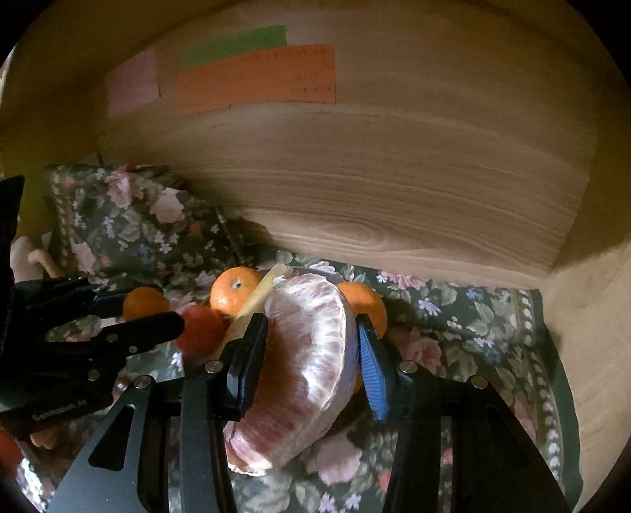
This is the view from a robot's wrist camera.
How much is the distance from the big peeled pomelo wedge at (303, 355) to the point at (389, 215)? Roughly is fine.

~20 cm

Order the big peeled pomelo wedge at (303, 355) and the point at (419, 105) by distance to the camera: which is closest?

the big peeled pomelo wedge at (303, 355)

Which is farther away in this picture, the point at (485, 250) or the reddish fruit at (201, 329)?

the point at (485, 250)

The point at (389, 215) — depth? Roughly is fine.

~26 cm

How far apart, point to point, are the reddish fruit at (201, 329) and the point at (386, 131)? Roughly is fine.

~24 cm

how far apart the point at (491, 309) and the point at (485, 250)
Roughly is fine.

~7 cm

From where this photo was taken, how far away is the point at (135, 286)? Roughly is fine.

~27 cm

distance camera the point at (386, 131)
Roughly is fine.

~20 cm

